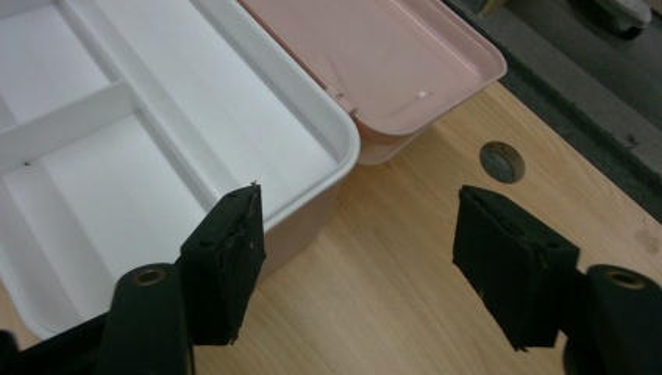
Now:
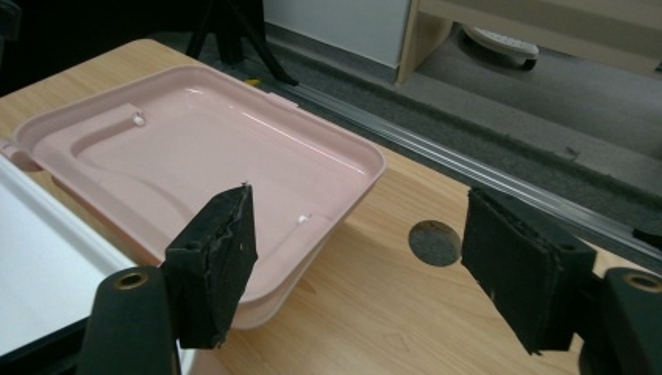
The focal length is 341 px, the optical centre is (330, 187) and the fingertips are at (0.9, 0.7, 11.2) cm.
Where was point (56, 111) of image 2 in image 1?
out of view
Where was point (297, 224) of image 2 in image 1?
[417, 98]
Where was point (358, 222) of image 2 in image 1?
[441, 126]
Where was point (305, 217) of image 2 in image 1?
[426, 94]
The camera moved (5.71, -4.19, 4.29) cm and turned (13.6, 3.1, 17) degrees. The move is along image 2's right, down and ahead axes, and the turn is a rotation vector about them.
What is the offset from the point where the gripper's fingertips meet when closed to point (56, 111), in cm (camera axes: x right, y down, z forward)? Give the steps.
Same point in image 1: out of view, so can't triangulate
Depth ≈ 24.1 cm
Right of the camera ≈ -19.6 cm
Down from the camera ≈ -5.4 cm
From the fingertips = (right, down, depth) - fingertips = (-19.6, -5.4, 24.1) - (0.9, 0.7, 11.2) = (-20.5, -6.1, 12.9) cm
Between the fingers? no
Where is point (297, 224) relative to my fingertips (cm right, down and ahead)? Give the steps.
Same point in image 1: (417, 98)
Lens distortion: small
Corrected for the turn = (417, 98) rotated by (-13.6, -3.1, -17) degrees = (378, 163)
Disparity in x = 378 - 297 = 81 px
Pixels from centre = 378 - 330 = 48 px
Depth = (focal length × move right - pixels from centre × move ahead) / disparity = (341 × 5.71 - 48 × 4.29) / 81 = (1947.11 - 205.92) / 81 = 1741.19 / 81 = 21.5 cm
Right of the camera = (x - centre x) × depth / focal length = (297 - 330) × 21.5 / 341 = -2.1 cm
Down from the camera = (y - centre y) × depth / focal length = (224 - 187) × 21.5 / 341 = 2.3 cm
From the fingertips = (right, down, depth) - fingertips = (-2.1, 2.3, 21.5) - (0.9, 0.7, 11.2) = (-3.0, 1.6, 10.3) cm
Between the fingers? no
